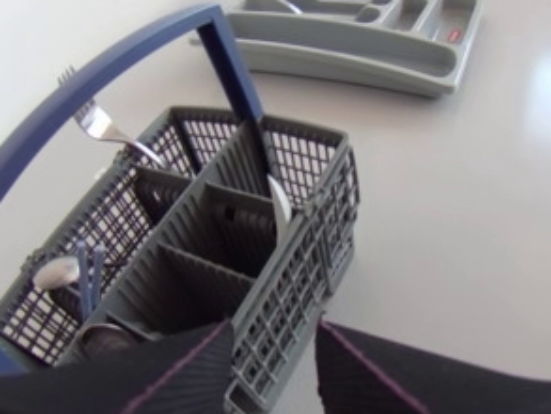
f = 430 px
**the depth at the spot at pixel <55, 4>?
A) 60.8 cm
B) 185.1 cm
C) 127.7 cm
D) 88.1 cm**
A

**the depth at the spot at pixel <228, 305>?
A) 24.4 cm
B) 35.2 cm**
A

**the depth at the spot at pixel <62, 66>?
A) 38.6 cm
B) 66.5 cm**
B

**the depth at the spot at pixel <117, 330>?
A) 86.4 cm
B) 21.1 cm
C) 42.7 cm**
B

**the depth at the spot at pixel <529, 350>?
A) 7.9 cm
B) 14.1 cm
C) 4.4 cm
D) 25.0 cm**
D

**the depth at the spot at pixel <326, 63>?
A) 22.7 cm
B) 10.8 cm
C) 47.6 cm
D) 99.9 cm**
C

